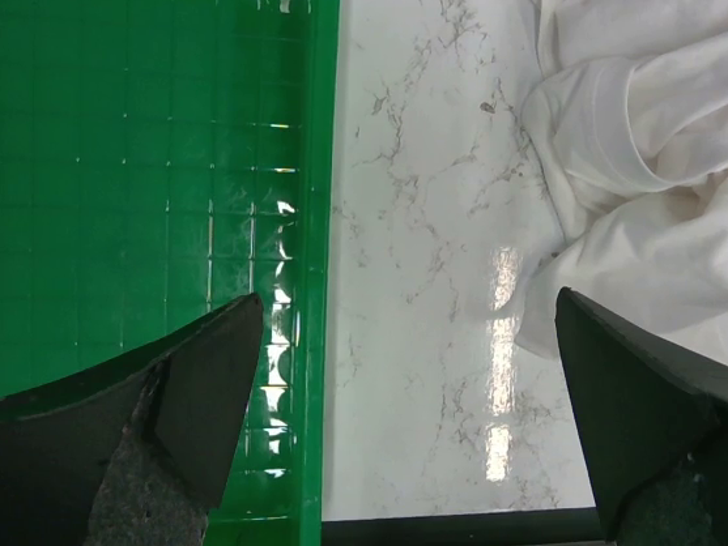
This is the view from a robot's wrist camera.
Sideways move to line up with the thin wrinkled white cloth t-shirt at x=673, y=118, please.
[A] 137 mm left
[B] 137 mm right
B

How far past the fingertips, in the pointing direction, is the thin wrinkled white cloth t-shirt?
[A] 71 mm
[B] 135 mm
B

